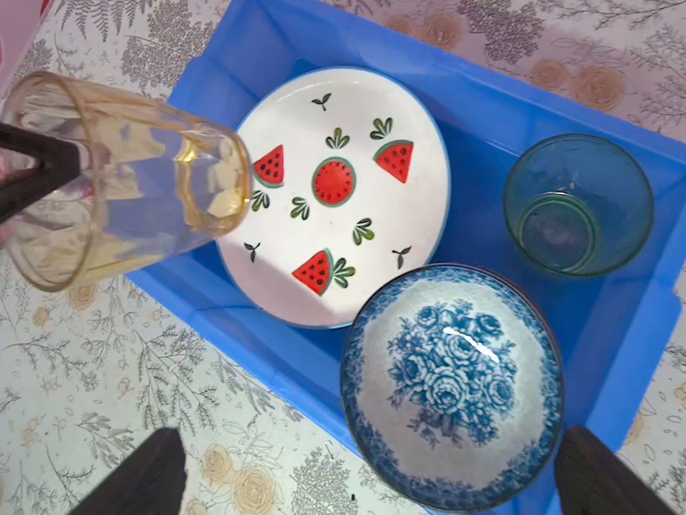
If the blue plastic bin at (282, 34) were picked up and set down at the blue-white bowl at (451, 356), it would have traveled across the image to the right.
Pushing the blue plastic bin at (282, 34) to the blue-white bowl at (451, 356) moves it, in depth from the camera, closer
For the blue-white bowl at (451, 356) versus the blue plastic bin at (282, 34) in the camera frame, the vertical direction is down.
